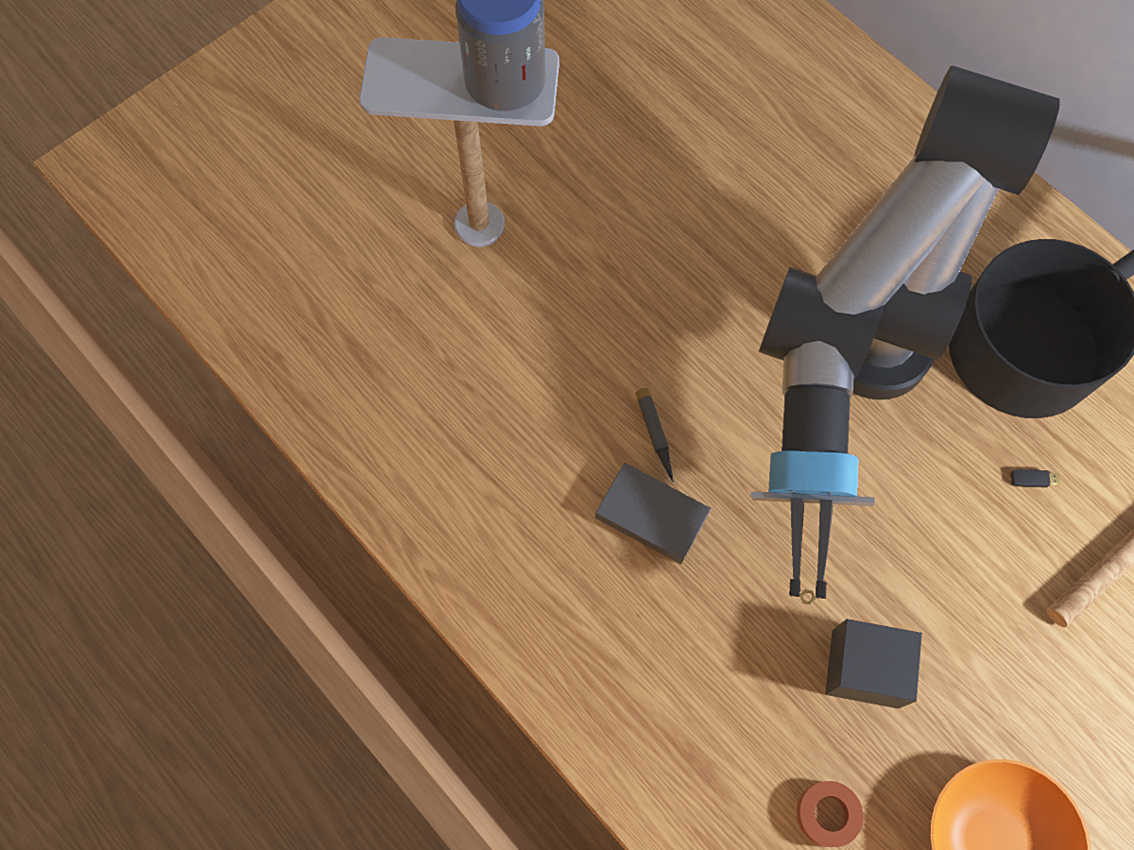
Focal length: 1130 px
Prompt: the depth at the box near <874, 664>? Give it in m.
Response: 1.07 meters

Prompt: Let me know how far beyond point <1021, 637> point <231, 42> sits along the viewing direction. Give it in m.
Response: 0.25 meters

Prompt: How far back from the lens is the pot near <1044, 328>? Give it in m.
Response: 1.26 meters

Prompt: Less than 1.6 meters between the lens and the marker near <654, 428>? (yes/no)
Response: yes

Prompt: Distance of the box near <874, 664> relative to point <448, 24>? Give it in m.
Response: 0.91 meters

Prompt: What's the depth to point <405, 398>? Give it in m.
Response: 1.23 meters

